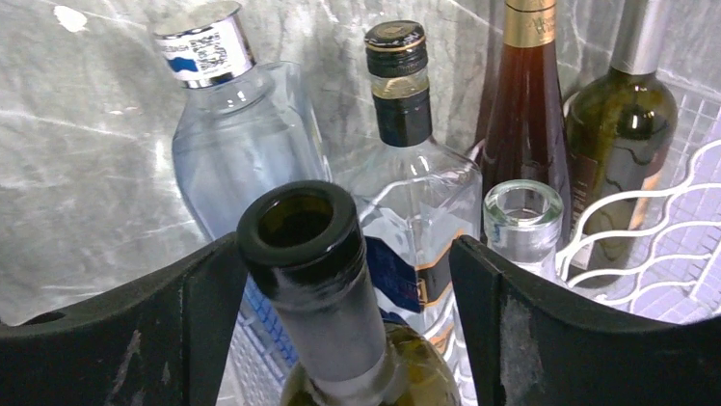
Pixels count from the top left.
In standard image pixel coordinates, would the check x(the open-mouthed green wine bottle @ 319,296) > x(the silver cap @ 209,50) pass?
yes

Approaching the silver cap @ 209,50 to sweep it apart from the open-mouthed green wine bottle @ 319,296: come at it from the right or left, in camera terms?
right

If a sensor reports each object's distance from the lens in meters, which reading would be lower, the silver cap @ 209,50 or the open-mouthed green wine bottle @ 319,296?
the open-mouthed green wine bottle

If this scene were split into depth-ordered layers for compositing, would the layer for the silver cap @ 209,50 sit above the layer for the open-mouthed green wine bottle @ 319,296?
no

